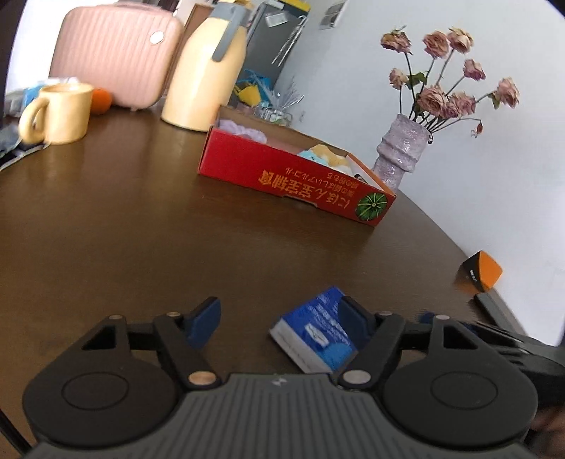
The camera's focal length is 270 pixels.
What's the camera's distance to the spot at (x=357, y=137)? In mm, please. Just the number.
1309
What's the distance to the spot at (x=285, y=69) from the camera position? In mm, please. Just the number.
2601
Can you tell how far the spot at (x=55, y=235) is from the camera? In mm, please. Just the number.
164
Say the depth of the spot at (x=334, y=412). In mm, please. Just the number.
46
